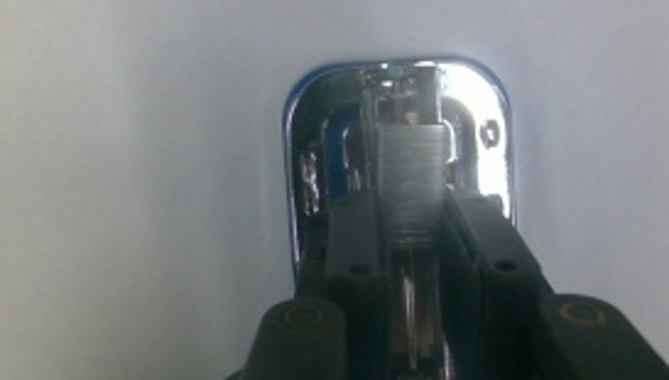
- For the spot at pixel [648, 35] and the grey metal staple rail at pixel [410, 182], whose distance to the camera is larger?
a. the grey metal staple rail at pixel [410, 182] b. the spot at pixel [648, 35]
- b
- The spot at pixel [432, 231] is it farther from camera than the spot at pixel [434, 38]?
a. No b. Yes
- a
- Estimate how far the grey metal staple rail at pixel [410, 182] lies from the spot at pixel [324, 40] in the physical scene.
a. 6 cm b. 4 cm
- a
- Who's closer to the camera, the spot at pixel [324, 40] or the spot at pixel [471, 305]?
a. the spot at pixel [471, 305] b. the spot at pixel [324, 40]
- a
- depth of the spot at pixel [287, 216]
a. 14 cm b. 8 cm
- a
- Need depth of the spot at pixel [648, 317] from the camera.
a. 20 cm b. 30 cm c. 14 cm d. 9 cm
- c
